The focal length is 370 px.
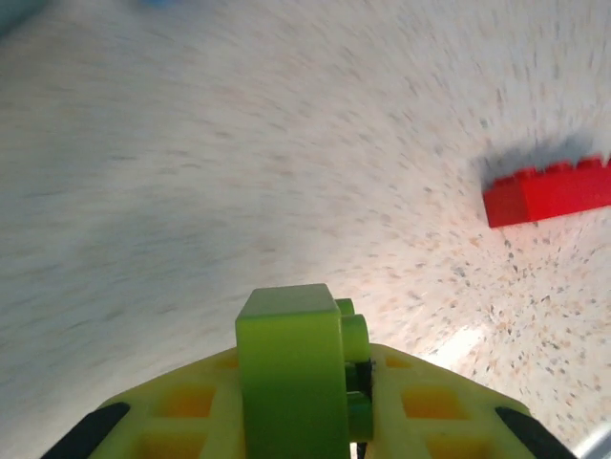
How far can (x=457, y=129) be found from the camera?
0.619 ft

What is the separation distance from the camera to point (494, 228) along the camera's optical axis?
18.5cm

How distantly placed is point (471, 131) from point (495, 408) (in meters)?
0.160

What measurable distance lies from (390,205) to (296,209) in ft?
0.153

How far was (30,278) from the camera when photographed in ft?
0.554

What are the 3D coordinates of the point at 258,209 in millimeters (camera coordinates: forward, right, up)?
(179, -23, 9)

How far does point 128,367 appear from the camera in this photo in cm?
16.9

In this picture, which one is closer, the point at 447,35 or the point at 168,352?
the point at 168,352

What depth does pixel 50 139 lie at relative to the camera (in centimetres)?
17.5

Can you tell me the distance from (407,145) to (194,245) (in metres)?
0.115

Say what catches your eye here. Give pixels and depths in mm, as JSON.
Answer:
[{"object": "lime green lego", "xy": [291, 363], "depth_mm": 68}]

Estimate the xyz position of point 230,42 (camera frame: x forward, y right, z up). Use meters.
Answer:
(0.184, -0.037, 0.093)

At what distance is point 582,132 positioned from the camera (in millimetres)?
193

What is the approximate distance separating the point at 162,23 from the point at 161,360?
16.3 cm

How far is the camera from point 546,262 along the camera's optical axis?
0.186m

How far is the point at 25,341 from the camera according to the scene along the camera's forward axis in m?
0.167
